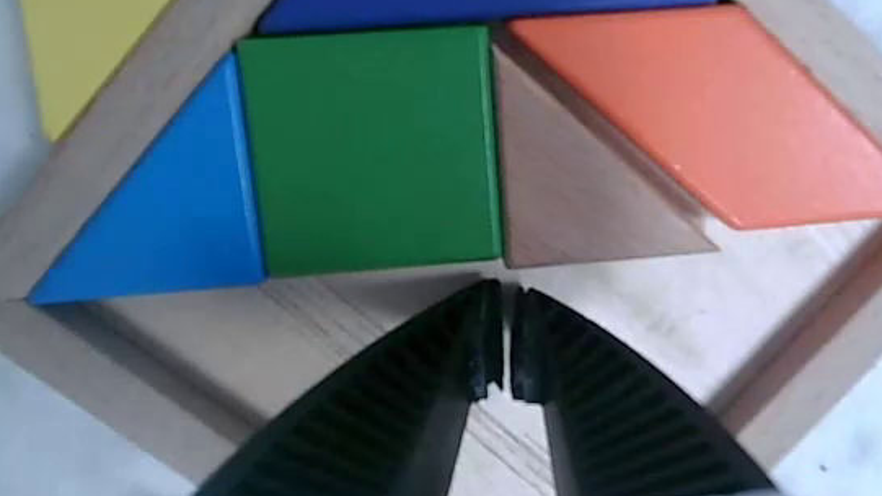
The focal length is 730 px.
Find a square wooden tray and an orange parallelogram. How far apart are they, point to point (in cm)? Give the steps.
Square wooden tray: at (845, 273), depth ~ 13.0 cm
Orange parallelogram: at (714, 118), depth ~ 11.4 cm
Gap across the image ~ 3.7 cm
Depth gap = 13.0 - 11.4 = 1.6 cm
Distance = sqrt(gap across the image**2 + depth gap**2) = sqrt(3.7**2 + 1.6**2) = 4.0 cm
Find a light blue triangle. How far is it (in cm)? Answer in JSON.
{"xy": [160, 209], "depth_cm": 10.8}
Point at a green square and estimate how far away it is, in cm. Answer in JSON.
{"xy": [369, 152], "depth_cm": 10.9}
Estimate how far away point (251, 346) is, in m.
0.121
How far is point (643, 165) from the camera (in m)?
0.117
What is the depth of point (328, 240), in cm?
11.1
